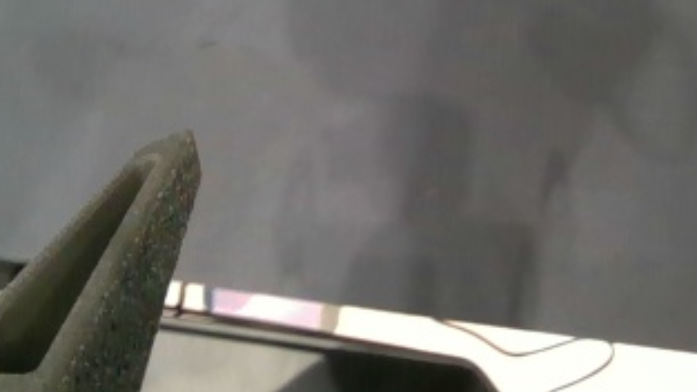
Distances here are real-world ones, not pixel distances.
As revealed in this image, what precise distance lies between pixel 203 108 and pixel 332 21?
0.214ft

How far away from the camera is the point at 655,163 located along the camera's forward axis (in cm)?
28.9

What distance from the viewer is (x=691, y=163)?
287 mm

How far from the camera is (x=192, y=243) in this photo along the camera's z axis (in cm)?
33.4

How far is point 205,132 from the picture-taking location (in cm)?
30.3

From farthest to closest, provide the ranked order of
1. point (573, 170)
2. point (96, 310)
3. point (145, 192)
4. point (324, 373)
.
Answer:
point (324, 373) → point (573, 170) → point (145, 192) → point (96, 310)

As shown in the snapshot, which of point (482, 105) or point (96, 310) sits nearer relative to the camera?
point (96, 310)

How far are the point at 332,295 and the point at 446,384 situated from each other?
4.74 inches

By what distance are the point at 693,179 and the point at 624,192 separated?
2.9cm

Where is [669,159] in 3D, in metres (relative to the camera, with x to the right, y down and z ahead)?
(0.132, -0.015, 0.287)

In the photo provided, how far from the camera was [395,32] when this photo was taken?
27.1 centimetres

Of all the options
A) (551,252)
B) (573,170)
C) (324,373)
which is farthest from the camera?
(324,373)

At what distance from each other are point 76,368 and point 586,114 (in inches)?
9.48

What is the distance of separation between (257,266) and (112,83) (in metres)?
0.102

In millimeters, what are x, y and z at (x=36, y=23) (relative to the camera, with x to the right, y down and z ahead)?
(-118, -66, 284)

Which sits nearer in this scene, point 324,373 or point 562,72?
point 562,72

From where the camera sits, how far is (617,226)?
1.006 ft

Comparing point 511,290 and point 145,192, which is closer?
point 145,192

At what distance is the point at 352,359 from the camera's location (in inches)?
16.65

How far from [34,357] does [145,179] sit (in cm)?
3.3

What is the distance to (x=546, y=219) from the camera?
0.308m

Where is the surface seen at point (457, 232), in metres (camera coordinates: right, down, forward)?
(0.049, 0.016, 0.317)

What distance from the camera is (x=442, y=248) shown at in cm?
32.2
